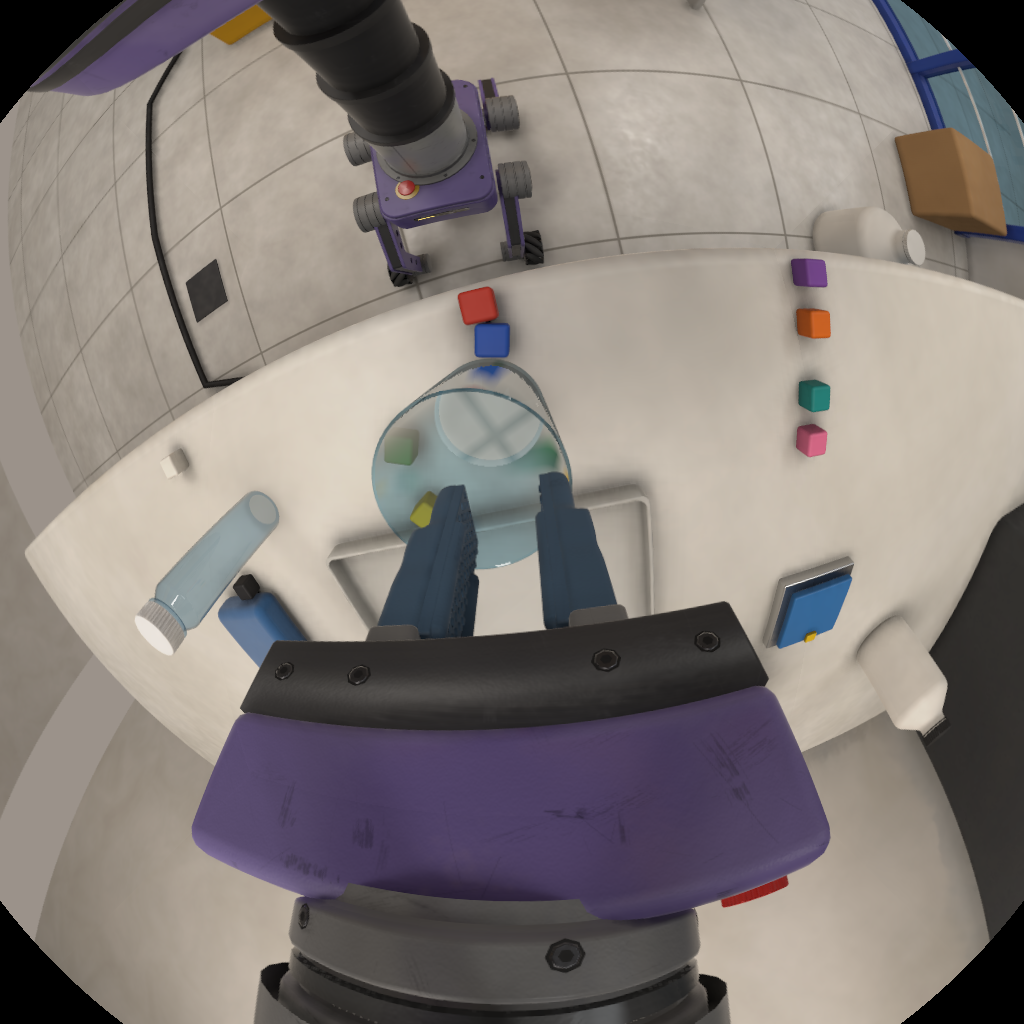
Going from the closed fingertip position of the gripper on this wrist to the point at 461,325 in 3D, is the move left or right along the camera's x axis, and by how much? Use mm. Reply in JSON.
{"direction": "left", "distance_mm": 32}

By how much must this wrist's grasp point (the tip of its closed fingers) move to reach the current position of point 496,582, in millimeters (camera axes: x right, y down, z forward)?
(-12, 65, 194)

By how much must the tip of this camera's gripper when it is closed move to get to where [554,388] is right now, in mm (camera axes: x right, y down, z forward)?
(32, -86, 108)

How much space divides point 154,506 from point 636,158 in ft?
4.424

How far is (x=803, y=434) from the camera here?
0.255 m

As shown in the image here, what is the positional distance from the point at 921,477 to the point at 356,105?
80.8 cm

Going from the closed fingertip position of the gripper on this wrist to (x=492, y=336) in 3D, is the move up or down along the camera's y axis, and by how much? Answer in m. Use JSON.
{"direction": "up", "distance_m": 0.108}

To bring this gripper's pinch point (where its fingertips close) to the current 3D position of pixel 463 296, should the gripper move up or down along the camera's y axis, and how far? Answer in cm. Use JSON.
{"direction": "up", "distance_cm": 13.1}

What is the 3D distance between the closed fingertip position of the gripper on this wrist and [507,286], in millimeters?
166

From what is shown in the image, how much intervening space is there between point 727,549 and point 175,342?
1800 millimetres

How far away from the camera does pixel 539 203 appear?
845mm

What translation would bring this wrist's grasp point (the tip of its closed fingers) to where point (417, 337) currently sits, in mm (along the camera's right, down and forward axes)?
(-63, -120, 90)

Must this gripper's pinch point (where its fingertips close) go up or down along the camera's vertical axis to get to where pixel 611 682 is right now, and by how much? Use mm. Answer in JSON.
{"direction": "down", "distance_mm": 27}

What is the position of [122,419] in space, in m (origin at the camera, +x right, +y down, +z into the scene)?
(-1.868, -0.444, 1.145)

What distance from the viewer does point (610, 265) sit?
8.53 inches

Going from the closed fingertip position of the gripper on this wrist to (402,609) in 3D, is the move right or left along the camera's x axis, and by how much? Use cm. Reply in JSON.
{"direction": "left", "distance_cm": 2.5}

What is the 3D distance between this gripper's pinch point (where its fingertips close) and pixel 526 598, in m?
0.220

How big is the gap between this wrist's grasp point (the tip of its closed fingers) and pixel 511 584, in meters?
0.206

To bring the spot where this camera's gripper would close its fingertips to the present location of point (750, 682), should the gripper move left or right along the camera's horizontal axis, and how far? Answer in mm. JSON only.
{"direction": "right", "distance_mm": 39}

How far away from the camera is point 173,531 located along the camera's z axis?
338 millimetres
